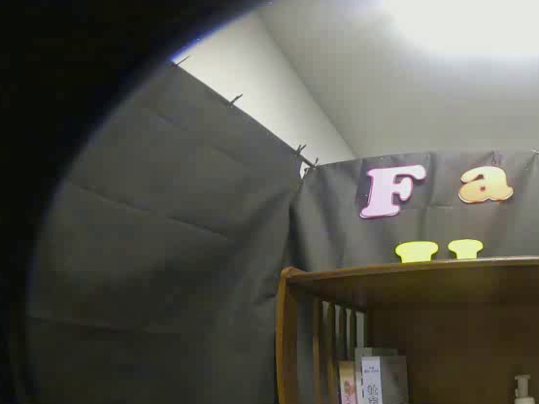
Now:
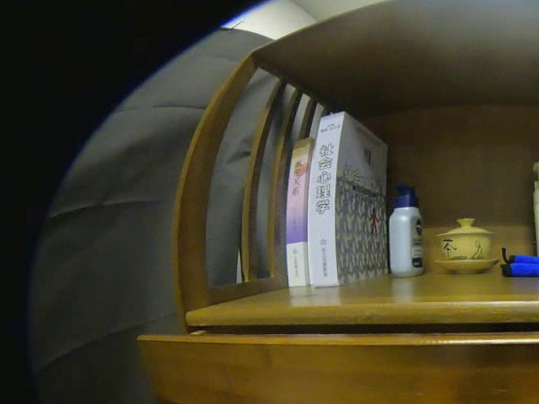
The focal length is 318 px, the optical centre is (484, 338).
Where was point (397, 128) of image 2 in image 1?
[410, 330]
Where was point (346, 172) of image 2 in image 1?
[386, 402]
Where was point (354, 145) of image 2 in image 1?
[388, 377]
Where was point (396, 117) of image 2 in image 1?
[408, 318]
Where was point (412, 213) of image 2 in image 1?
out of view
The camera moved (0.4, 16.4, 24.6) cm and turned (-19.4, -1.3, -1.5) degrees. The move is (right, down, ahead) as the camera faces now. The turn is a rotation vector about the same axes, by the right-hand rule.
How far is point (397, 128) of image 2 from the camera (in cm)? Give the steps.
Match in image 1: (410, 330)
Lens distortion: too large to triangulate
Depth ≈ 43.0 cm
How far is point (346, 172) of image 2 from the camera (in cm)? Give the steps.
Match in image 1: (386, 402)
Lens distortion: too large to triangulate
Depth ≈ 30.0 cm
